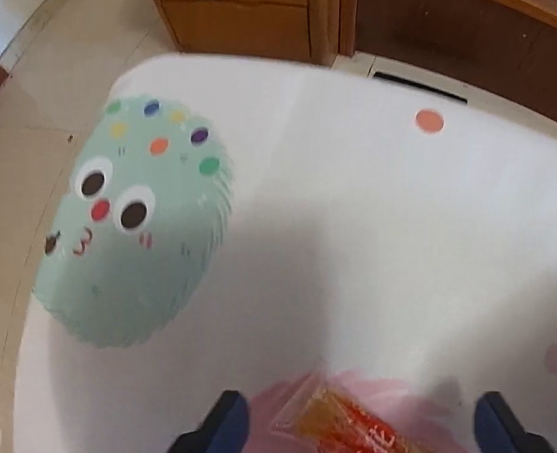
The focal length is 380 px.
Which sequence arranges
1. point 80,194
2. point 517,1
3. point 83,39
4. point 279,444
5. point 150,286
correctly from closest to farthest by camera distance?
point 279,444 → point 150,286 → point 80,194 → point 517,1 → point 83,39

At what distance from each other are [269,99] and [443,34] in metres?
0.838

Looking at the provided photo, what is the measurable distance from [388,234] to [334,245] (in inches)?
0.80

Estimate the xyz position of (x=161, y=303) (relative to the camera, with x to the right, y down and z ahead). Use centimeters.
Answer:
(-4.7, 2.8, 14.2)

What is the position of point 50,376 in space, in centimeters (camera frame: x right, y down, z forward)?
(-10.8, 6.0, 14.1)

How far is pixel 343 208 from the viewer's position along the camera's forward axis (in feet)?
0.467

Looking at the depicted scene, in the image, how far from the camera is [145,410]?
130 mm

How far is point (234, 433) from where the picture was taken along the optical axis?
94mm

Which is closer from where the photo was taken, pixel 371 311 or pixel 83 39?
pixel 371 311

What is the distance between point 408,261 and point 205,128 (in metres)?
0.103

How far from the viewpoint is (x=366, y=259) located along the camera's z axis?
13.5cm

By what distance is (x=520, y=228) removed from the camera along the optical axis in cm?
12.9

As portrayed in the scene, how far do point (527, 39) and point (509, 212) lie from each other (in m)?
0.811

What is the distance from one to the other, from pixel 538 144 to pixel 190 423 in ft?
0.613

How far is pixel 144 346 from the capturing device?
0.138 meters

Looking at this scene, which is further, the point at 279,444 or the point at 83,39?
the point at 83,39

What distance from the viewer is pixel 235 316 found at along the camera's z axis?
13.6cm

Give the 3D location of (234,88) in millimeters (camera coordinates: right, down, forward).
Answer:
(-23, -65, 170)

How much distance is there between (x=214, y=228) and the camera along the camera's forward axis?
14.8 cm

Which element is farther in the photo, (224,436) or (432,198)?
(432,198)

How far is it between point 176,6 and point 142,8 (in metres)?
0.559

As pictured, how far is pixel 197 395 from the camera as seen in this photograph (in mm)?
129

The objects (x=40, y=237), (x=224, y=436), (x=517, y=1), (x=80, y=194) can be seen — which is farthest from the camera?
(x=40, y=237)
